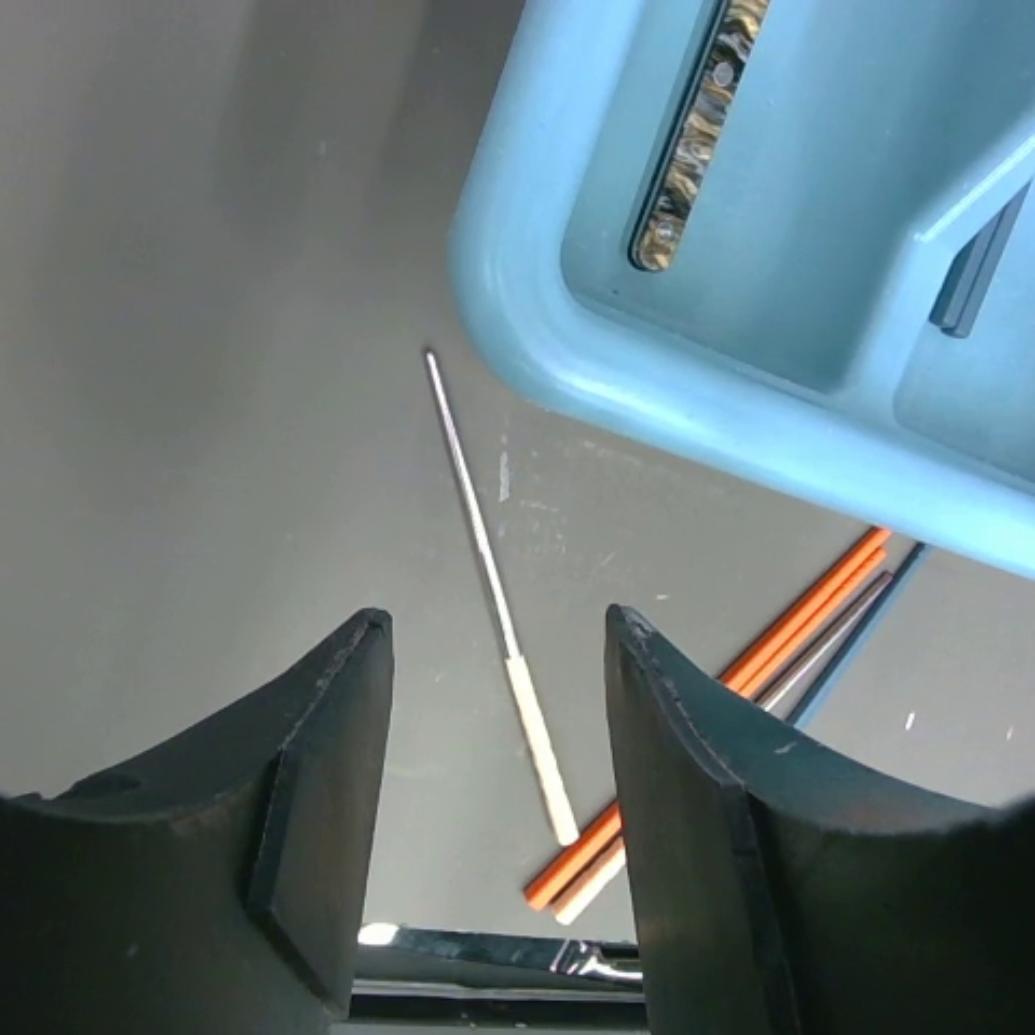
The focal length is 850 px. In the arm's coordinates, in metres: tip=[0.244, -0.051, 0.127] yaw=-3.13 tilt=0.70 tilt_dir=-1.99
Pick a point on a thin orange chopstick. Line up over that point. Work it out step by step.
Thin orange chopstick: at (768, 652)
Spot straight below the gripper: (373, 497)
Error right in the image ≈ 0.146 m
Error up in the image ≈ -0.069 m
Image right, in the arm's axes = (cos(yaw), sin(yaw)) = (cos(-3.13), sin(-3.13)) = (-1.000, -0.012)
Image up, in the arm's axes = (-sin(yaw), cos(yaw)) = (0.012, -1.000)
Move = error right × image right + error up × image up = 0.146 × (-1.000, -0.012) + (-0.069) × (0.012, -1.000) = (-0.147, 0.067) m
Target = tip + move = (0.244, -0.051) + (-0.147, 0.067) = (0.097, 0.016) m
Distance to move = √((-0.147)² + 0.067²) = 0.162 m
Lined up to begin with (within 0.02 m)? 0.162 ≥ 0.02, so no
